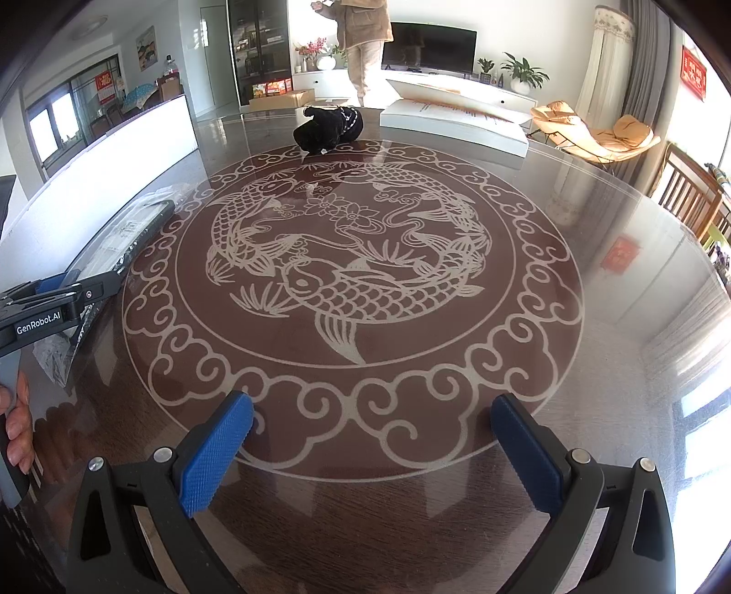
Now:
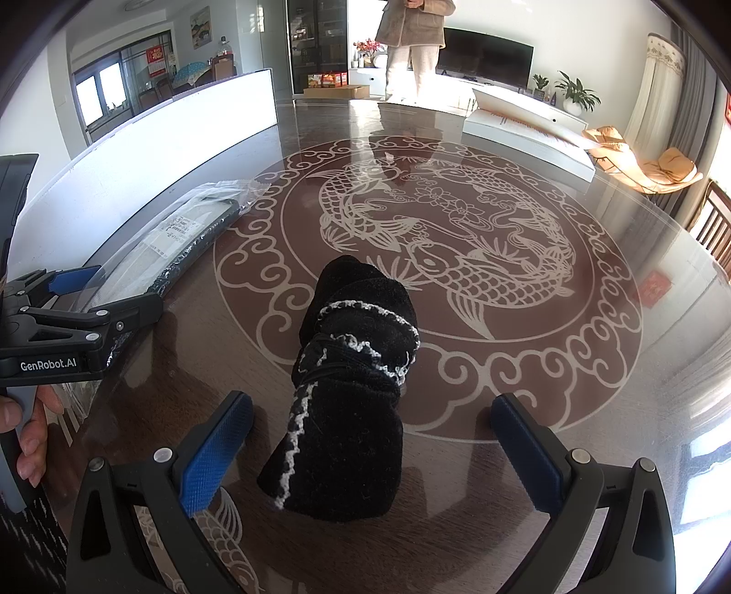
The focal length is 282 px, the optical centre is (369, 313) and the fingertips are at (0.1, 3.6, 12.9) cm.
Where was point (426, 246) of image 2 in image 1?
[302, 265]
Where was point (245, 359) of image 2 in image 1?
[140, 402]
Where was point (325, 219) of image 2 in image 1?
[212, 251]
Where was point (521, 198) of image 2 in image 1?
[430, 188]
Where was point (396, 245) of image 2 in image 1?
[272, 269]
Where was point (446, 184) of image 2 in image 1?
[342, 188]
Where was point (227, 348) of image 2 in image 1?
[129, 392]
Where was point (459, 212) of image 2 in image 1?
[348, 218]
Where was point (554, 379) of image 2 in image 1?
[444, 402]
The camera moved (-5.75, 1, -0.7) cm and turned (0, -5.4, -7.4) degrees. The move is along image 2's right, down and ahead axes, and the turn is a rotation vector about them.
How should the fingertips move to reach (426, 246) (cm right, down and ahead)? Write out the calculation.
Same point in image 1: (302, 265)
Lens distortion: small
Without the rotation = (302, 265) rotated by (0, 5.4, 7.4) degrees = (336, 259)
Shift in x = 336 - 426 = -90 px
Pixels from centre = 336 - 369 = -33 px
Depth = (focal length · move right - pixels from centre · move ahead) / shift = (282 · (-5.75) - (-33) · (-0.7)) / (-90) = (-1621.5 - 23.1) / (-90) = -1644.6 / (-90) = 18.3 cm
Right of the camera ≈ 3.8 cm
Down from the camera ≈ -4.5 cm
Offset = (right, down, depth) - fingertips = (3.8, -4.5, 18.3) - (0.1, 3.6, 12.9) = (3.7, -8.1, 5.4) cm
Between the fingers? no
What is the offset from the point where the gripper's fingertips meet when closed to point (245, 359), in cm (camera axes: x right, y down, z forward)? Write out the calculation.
Same point in image 1: (140, 402)
Lens distortion: too large to triangulate
Depth by eye ≈ 12.8 cm
Right of the camera ≈ -6.2 cm
Down from the camera ≈ 2.3 cm
Offset = (right, down, depth) - fingertips = (-6.2, 2.3, 12.8) - (0.1, 3.6, 12.9) = (-6.3, -1.3, -0.1) cm
Between the fingers? no
